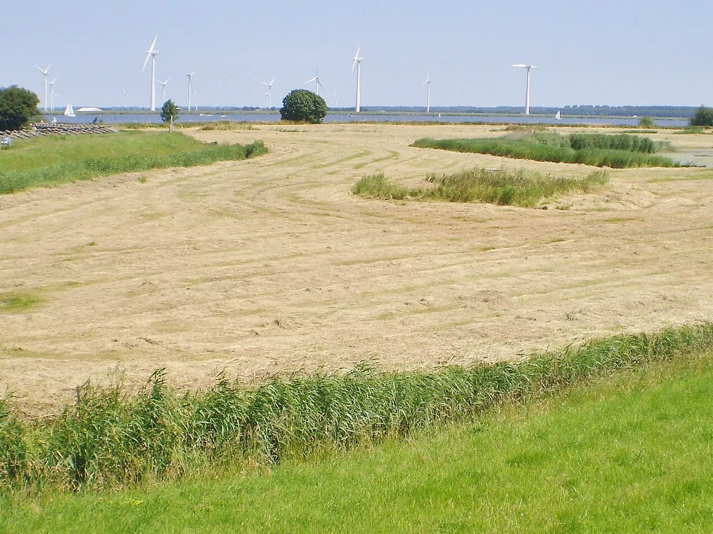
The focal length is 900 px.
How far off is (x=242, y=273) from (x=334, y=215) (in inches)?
413

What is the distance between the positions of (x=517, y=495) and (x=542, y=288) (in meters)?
13.7

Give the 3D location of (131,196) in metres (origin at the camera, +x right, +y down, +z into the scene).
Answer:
(-9.10, -2.88, 36.58)

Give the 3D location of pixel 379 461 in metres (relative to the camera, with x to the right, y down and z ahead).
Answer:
(0.26, 2.21, 10.18)

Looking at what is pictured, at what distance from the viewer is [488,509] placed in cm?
804

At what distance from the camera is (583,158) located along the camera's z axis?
5460cm

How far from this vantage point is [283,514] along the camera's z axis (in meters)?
8.12

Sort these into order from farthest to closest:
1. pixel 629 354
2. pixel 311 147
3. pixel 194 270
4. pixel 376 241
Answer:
pixel 311 147 → pixel 376 241 → pixel 194 270 → pixel 629 354

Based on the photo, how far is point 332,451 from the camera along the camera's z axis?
10.9 m

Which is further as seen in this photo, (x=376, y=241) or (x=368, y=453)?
(x=376, y=241)

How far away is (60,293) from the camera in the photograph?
66.7 ft

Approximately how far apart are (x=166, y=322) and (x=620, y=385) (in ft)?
29.8

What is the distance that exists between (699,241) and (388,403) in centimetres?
2008

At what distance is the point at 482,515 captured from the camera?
25.9 ft

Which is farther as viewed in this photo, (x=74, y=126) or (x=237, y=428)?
(x=74, y=126)

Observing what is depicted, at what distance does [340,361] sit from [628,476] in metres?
7.21

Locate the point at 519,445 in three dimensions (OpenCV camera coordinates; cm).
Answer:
(186, 203, 1019)

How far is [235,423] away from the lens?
10.9 m

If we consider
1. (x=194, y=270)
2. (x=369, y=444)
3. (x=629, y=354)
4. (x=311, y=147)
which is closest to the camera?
(x=369, y=444)

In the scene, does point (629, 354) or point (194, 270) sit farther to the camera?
point (194, 270)

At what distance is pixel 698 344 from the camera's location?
15.7 m

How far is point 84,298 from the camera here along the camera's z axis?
65.4 ft

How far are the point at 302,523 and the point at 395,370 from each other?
670 cm
